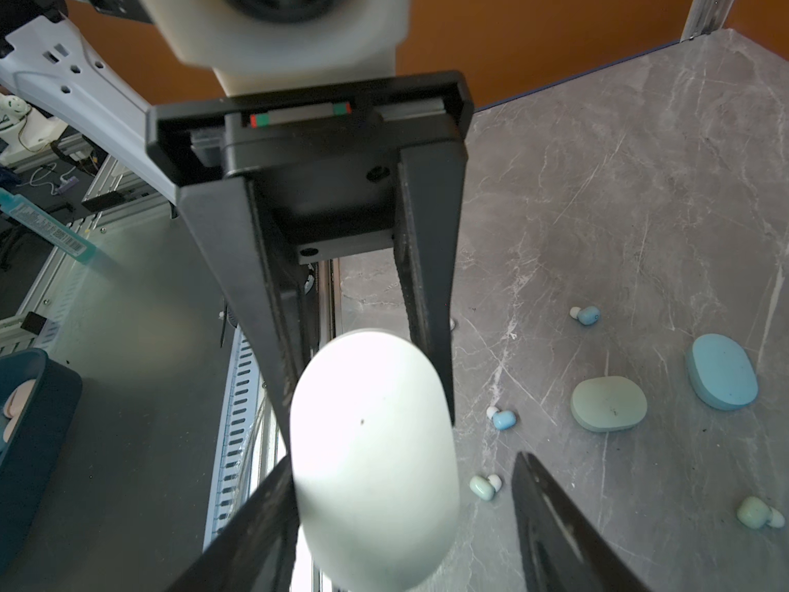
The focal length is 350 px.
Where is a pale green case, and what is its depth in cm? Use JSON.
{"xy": [607, 404], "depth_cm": 30.1}
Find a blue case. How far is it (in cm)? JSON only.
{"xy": [721, 370], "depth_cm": 29.6}
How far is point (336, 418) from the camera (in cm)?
8.2
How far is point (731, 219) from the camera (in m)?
0.394
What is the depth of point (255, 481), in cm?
36.2
